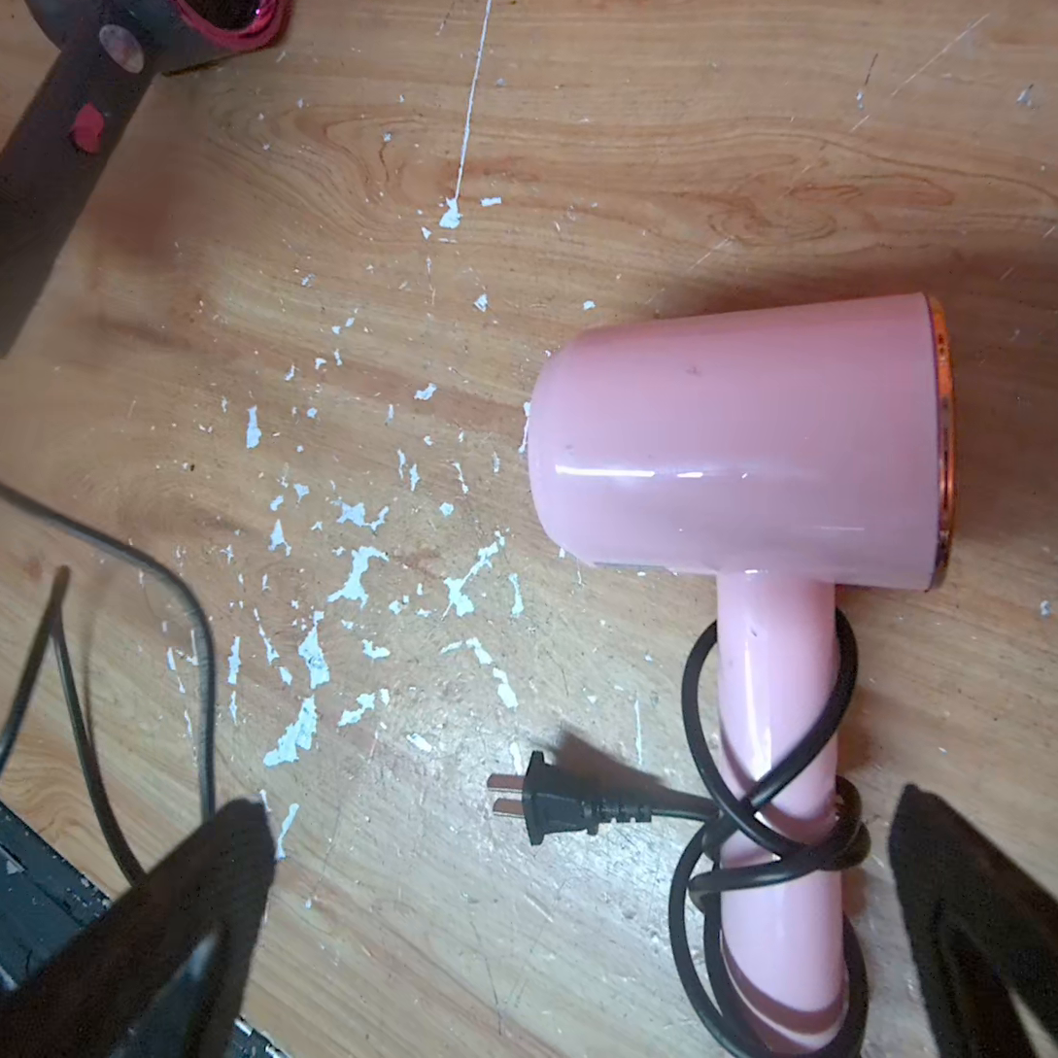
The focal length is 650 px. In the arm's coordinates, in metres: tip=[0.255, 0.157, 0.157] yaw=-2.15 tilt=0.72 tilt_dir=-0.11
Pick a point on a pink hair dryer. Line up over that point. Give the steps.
Pink hair dryer: pixel (736, 444)
Spot straight below the gripper: (716, 708)
Gap right in the picture ~ 0.012 m
Gap up in the picture ~ 0.066 m
Picture right, in the arm's axes = (cos(yaw), sin(yaw)) = (cos(-2.15), sin(-2.15)) = (-0.547, -0.837)
Picture up, in the arm's axes = (-sin(yaw), cos(yaw)) = (0.837, -0.547)
Move = gap right * picture right + gap up * picture up = 0.012 * (-0.547, -0.837) + 0.066 * (0.837, -0.547) = (0.049, -0.046) m
Target = tip + move = (0.255, 0.157) + (0.049, -0.046) = (0.304, 0.111) m
Distance to move = sqrt(0.049**2 + (-0.046)**2) = 0.067 m
Lined up to begin with (within 0.02 m)? 0.067 >= 0.02, so no
